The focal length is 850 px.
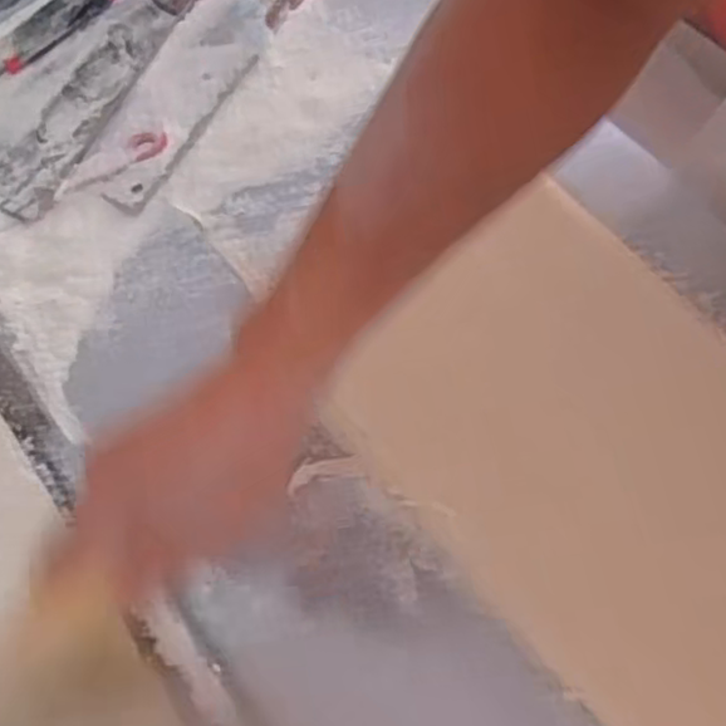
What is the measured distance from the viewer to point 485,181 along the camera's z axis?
38.4 centimetres

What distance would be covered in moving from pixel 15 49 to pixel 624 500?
0.550m

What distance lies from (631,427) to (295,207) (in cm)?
26.8

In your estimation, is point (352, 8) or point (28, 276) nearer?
point (28, 276)

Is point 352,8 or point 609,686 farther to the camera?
point 352,8

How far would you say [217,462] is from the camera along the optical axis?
39.2 centimetres

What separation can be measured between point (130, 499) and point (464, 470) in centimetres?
28.4

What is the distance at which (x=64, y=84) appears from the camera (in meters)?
0.624

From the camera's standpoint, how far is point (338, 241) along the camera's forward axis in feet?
1.239

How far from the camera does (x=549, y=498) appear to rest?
62.0cm

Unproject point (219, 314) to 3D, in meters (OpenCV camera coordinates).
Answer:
(-0.101, -0.035, 0.584)

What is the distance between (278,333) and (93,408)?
9.35 inches

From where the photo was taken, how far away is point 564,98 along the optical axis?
0.377m

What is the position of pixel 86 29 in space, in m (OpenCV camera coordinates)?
(-0.222, -0.268, 0.629)

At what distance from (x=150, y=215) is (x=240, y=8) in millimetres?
186

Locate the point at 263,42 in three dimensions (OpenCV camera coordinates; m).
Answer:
(-0.077, -0.249, 0.628)

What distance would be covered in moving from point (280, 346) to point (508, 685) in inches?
10.53

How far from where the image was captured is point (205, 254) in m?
0.594

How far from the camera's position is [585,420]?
621 mm

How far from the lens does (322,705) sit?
51.9cm
